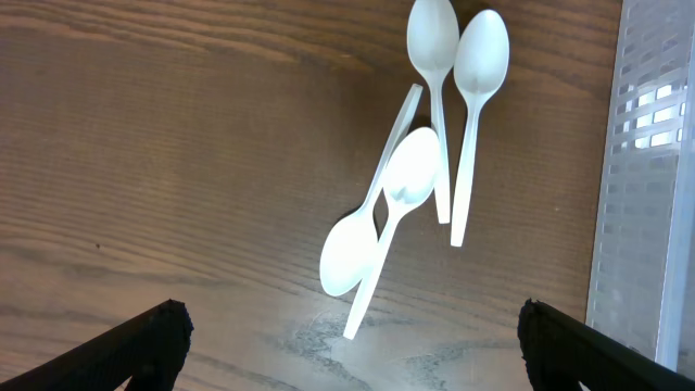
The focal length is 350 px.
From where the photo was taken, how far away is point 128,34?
0.952 ft

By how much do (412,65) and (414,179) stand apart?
3.41 inches

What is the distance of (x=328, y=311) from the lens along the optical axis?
0.894 ft

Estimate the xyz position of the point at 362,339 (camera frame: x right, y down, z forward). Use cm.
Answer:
(0.9, 11.0, 27.0)

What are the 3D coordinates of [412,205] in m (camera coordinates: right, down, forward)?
(0.045, 0.007, 0.256)

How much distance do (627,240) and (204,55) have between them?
32.5 centimetres

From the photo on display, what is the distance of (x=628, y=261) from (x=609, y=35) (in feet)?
0.528

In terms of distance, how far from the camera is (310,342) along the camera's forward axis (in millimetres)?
274

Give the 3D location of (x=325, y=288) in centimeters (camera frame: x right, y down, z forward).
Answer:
(-1.8, 6.7, 25.6)

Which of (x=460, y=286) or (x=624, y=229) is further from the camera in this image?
(x=460, y=286)

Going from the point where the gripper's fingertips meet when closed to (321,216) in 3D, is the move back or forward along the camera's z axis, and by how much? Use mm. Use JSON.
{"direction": "forward", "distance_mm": 178}

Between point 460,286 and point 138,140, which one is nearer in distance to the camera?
point 460,286

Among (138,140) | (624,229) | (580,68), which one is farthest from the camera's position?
(138,140)

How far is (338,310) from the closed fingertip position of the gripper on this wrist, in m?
0.185

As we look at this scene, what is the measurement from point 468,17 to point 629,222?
175 millimetres

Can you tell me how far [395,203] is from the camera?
10.13 inches

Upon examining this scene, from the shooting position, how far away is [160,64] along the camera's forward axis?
0.287m

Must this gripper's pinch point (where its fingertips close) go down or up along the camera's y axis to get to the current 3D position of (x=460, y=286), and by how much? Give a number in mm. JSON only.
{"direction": "down", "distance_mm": 33}

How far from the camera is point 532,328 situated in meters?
0.088

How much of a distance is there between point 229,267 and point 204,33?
0.623ft

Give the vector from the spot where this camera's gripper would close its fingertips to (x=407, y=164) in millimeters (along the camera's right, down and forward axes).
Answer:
(42, -56, 159)

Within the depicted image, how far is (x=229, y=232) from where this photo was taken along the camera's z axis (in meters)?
0.281

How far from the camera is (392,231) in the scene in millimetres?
265

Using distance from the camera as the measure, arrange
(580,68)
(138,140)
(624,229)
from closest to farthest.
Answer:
(624,229) → (580,68) → (138,140)

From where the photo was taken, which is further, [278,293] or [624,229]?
[278,293]

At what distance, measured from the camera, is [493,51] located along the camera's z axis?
24.4cm

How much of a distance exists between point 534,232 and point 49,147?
0.400 m
